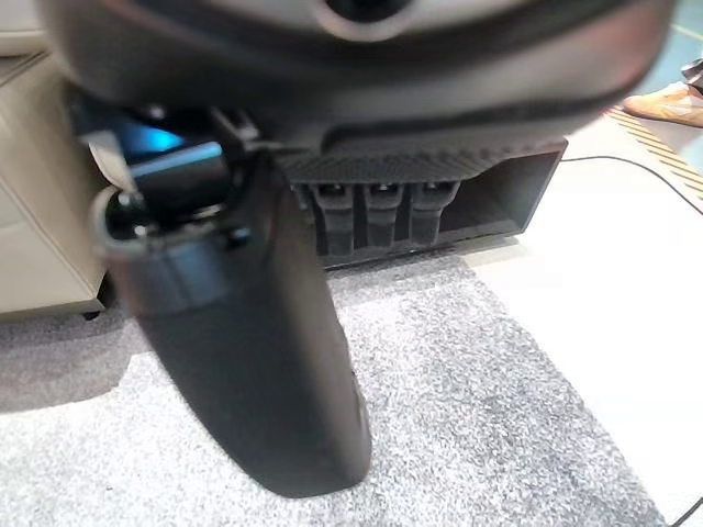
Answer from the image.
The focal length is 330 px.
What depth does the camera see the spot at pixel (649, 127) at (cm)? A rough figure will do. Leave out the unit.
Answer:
104
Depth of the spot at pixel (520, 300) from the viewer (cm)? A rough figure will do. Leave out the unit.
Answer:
56
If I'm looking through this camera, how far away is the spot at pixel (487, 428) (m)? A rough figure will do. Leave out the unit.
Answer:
0.42
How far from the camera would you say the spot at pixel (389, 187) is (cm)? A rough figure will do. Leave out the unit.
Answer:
11
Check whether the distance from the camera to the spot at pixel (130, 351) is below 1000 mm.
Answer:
Yes.
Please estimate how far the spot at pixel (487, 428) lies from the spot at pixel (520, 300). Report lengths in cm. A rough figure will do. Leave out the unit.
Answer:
24
